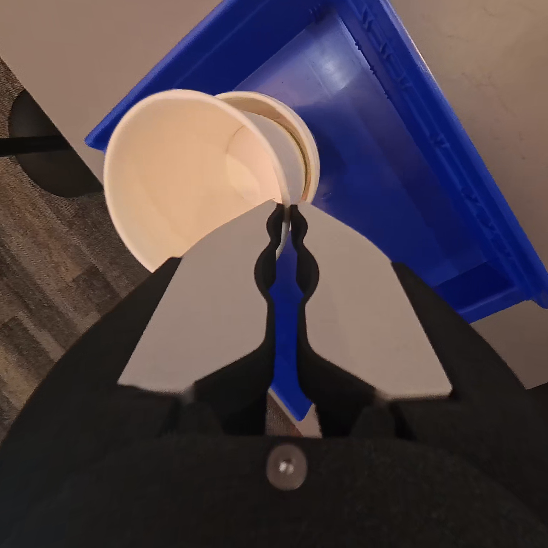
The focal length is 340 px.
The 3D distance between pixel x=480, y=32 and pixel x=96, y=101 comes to 35.3 cm.
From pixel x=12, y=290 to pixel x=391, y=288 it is 188.8 cm.
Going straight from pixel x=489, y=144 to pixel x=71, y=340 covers 176.4 cm.
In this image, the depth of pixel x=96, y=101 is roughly 33.4 cm.
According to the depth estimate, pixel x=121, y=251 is 134.4 cm from the camera.
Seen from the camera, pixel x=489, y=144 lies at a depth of 26.7 cm.
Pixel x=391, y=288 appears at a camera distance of 8.6 cm.
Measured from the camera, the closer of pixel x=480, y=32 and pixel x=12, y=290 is pixel x=480, y=32.
